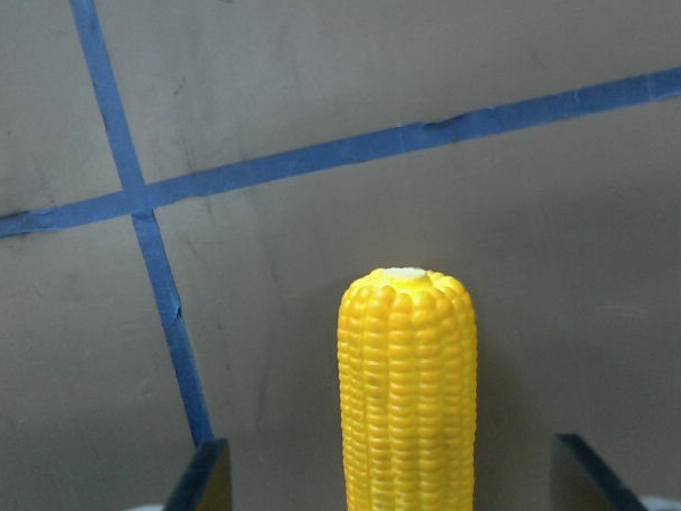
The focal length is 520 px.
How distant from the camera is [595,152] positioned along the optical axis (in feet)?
0.639

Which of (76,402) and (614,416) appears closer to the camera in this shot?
(614,416)

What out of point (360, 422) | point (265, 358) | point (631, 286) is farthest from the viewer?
point (265, 358)

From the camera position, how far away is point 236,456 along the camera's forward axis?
0.772 feet

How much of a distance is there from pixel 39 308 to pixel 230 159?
112 millimetres

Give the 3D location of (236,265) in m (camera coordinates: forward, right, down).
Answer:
(0.220, -0.044, 0.004)

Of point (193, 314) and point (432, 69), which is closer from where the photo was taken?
point (432, 69)

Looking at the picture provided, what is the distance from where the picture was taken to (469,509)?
19.0 centimetres

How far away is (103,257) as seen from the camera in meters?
0.227

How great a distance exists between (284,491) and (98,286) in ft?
0.404

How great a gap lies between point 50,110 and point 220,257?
0.093 meters

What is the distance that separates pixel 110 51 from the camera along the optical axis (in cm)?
21.2

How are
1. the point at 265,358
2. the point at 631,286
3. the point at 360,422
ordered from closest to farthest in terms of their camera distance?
1. the point at 360,422
2. the point at 631,286
3. the point at 265,358

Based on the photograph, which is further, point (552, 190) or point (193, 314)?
point (193, 314)

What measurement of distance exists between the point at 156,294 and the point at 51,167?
0.069 metres

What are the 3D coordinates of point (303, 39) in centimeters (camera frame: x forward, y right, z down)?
(20.1, -1.4, -8.3)

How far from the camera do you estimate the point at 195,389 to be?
0.762 feet

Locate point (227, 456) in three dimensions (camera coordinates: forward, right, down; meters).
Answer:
(0.142, -0.031, 0.054)

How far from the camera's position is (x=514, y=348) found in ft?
0.694

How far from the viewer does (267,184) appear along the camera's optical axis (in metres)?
0.213

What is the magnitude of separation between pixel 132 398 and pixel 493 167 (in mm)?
185

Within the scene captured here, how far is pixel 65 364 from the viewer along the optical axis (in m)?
0.238

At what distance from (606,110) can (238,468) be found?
21.2cm
